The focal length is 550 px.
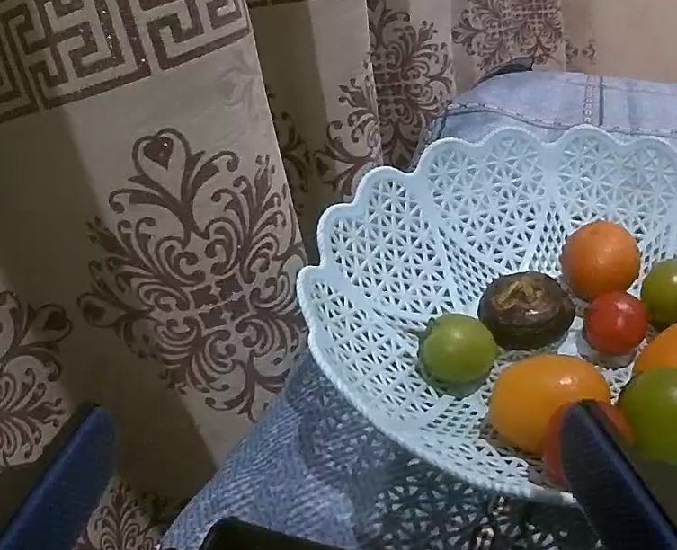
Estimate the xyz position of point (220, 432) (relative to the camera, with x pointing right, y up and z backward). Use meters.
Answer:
(-0.059, -0.080, -0.268)

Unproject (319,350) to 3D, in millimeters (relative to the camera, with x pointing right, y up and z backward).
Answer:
(-6, -24, -173)

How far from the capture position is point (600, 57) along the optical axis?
1.024 meters

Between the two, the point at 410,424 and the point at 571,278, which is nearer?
the point at 410,424

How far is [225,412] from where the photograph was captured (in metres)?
0.259

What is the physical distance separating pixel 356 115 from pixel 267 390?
0.509 ft

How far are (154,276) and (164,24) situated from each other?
9.8 centimetres

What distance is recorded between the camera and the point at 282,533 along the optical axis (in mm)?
176

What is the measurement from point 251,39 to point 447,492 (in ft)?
0.608

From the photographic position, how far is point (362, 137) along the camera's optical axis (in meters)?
0.306

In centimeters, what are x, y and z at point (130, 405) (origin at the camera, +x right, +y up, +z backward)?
(-10.9, -6.9, -27.1)

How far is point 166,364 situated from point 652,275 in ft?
0.730

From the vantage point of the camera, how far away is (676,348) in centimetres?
17.4

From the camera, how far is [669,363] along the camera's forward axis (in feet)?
0.563

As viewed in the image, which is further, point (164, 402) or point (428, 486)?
point (164, 402)

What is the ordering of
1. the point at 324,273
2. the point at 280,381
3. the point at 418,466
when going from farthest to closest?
the point at 280,381 > the point at 324,273 > the point at 418,466

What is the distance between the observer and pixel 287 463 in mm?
202

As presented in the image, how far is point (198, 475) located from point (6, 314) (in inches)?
5.65

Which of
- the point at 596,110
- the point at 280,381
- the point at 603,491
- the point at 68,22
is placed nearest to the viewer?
the point at 603,491

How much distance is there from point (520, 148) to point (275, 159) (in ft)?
0.443

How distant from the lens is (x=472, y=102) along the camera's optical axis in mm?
434

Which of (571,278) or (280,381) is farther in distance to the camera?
(280,381)

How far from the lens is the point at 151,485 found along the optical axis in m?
0.304
